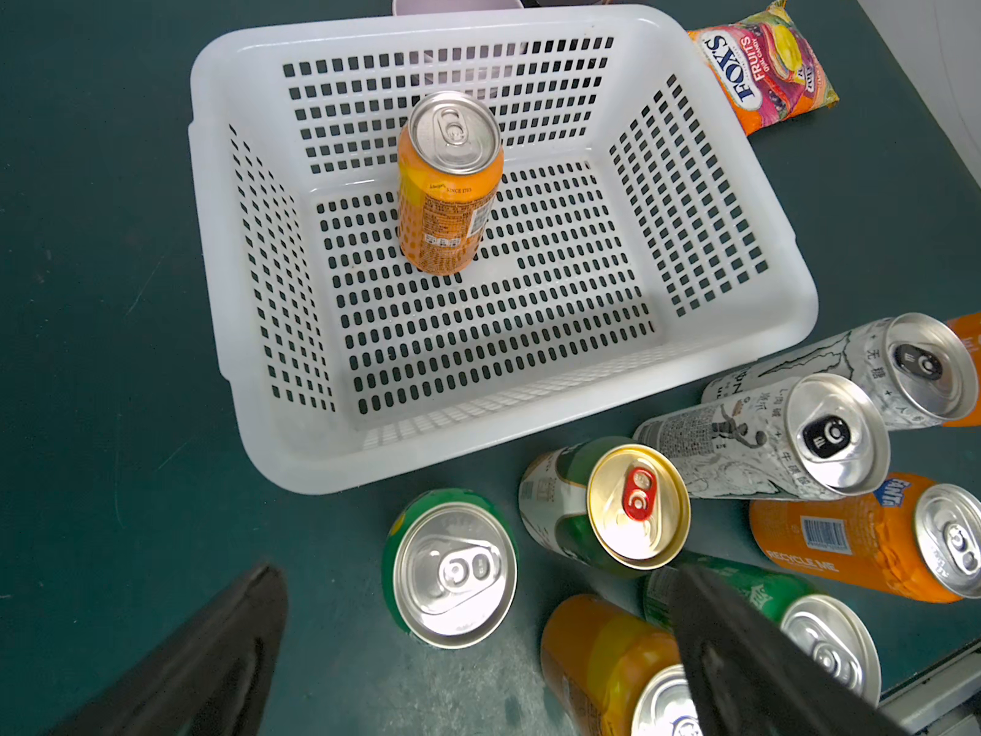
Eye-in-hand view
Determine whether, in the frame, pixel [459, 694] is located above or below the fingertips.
Pixel [459, 694] appears below the fingertips in the frame.
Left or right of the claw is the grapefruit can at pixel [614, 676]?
Looks like right.
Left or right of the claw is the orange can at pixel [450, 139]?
Looks like left.
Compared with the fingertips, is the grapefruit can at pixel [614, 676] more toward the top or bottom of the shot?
The grapefruit can at pixel [614, 676] is nearer the bottom of the shot than the fingertips.
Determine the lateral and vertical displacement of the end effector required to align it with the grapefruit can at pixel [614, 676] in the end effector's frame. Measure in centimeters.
The gripper should go 6.3 cm to the right and 12.4 cm down.
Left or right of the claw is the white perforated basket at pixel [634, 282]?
Looks like right.
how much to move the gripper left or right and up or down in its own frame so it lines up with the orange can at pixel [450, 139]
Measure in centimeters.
The in-plane displacement from the gripper axis to the orange can at pixel [450, 139] amounts to 1.6 cm to the left and 8.5 cm up.
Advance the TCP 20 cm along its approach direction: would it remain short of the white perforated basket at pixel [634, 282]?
yep
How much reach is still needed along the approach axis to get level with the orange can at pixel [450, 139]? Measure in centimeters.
20.2 cm ahead.
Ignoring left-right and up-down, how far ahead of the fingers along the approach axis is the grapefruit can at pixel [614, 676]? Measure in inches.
Roughly 1.8 in.
